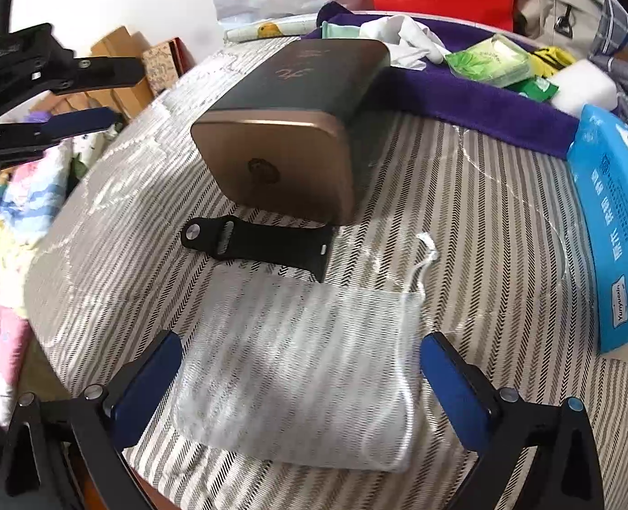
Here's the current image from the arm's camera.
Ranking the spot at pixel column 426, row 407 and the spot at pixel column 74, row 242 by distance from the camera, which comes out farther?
The spot at pixel column 74, row 242.
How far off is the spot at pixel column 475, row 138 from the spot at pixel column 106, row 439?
24.8 centimetres.
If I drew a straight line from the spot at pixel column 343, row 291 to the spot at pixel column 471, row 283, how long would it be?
6.4 centimetres.
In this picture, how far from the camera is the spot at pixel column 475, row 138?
16.8 centimetres.
